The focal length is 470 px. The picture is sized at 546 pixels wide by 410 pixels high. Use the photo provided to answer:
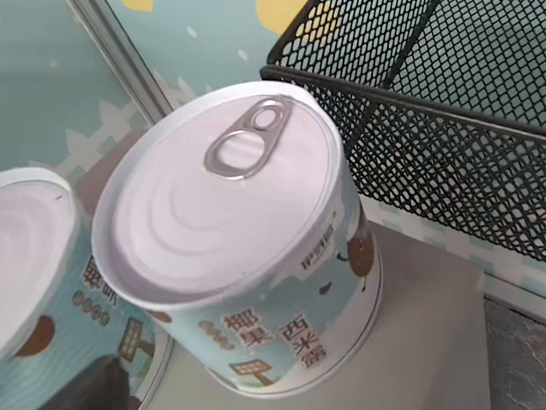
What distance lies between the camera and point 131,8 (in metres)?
0.63

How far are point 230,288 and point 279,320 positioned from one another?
21 mm

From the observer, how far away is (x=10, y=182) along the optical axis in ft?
0.58

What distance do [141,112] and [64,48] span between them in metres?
0.15

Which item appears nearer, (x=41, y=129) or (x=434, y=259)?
(x=434, y=259)

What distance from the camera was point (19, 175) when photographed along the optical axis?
0.18 metres

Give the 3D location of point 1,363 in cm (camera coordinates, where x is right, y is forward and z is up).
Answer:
(-6.6, 13.5, -3.5)

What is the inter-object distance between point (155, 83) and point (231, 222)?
67.5cm

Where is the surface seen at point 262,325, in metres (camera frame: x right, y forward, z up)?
(-0.002, 0.128, -0.028)

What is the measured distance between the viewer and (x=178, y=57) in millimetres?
647

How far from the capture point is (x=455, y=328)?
0.506 ft

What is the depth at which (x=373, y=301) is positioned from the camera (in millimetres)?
162

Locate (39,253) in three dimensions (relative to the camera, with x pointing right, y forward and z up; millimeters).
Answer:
(-66, 150, -11)

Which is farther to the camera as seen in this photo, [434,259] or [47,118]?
[47,118]

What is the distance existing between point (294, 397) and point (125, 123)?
68.7 cm

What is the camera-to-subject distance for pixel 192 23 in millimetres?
563

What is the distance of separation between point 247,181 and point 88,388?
2.41 inches

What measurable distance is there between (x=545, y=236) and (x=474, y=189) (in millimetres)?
34

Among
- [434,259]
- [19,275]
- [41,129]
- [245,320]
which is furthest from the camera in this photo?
[41,129]

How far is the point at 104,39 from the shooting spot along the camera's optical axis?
68.5 cm

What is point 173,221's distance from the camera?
0.14 meters

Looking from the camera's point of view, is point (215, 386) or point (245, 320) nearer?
point (245, 320)

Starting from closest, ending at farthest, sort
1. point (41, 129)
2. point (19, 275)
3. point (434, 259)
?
point (19, 275)
point (434, 259)
point (41, 129)
